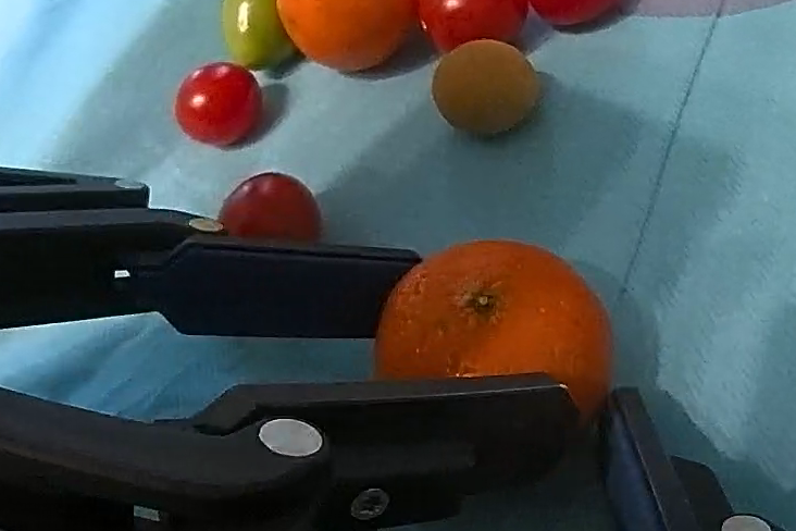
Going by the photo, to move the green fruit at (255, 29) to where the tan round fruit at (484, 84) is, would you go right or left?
right
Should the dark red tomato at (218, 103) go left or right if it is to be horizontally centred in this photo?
right
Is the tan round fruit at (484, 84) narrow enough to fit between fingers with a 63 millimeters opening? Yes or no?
yes
